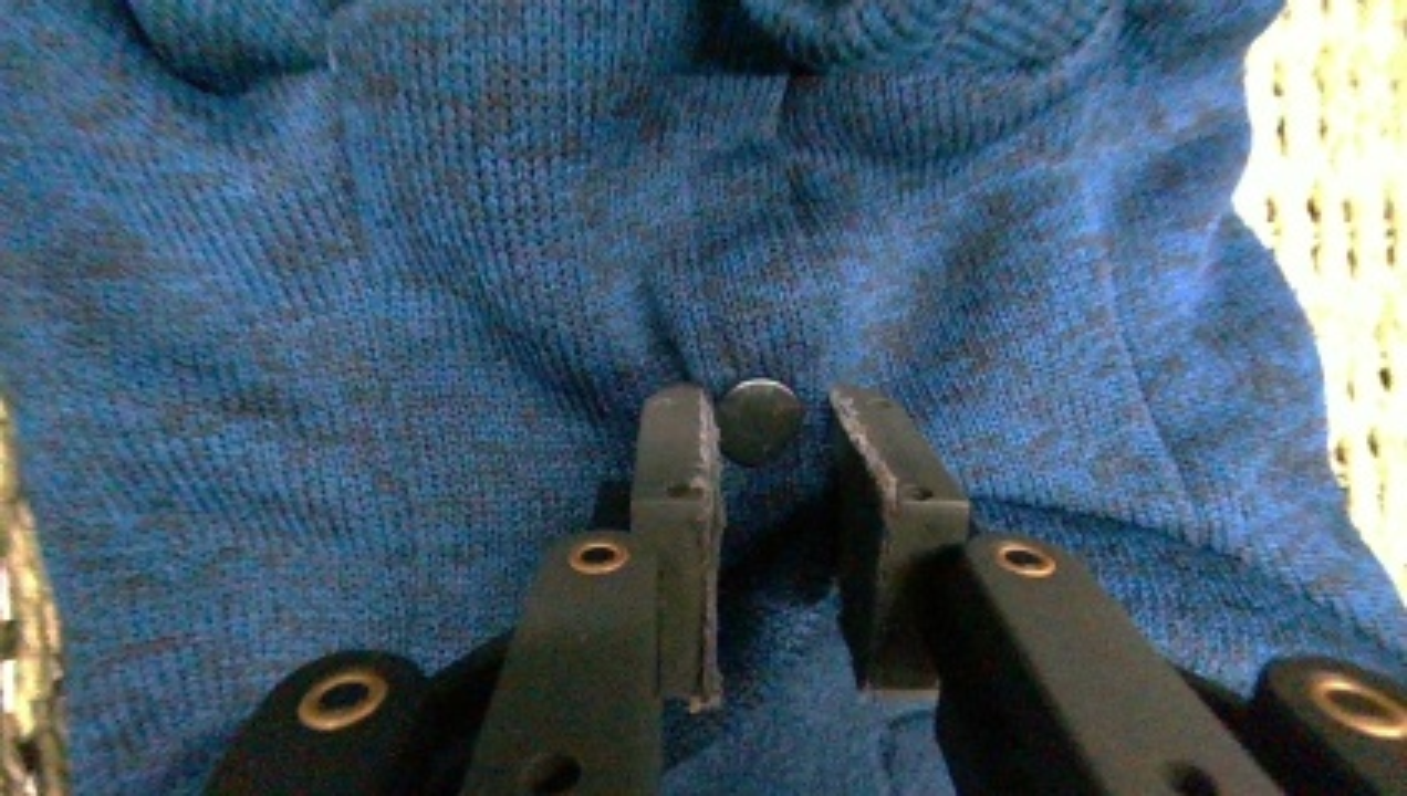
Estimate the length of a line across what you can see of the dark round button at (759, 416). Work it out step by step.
Actual size: about 1.2 cm
Edges: (759, 379), (759, 465)
Apparent size = 465 - 379 = 86 px
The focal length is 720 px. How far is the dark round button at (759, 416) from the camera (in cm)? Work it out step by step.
Distance from the camera = focal length * actual size / apparent size = 720 * 1.2 / 86 = 10.0 cm
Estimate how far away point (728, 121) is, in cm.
9.6
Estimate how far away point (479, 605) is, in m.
0.097
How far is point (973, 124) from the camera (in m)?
0.097
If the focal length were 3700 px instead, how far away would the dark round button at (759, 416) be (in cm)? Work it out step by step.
Distance from the camera = focal length * actual size / apparent size = 3700 * 1.2 / 86 = 51.6 cm
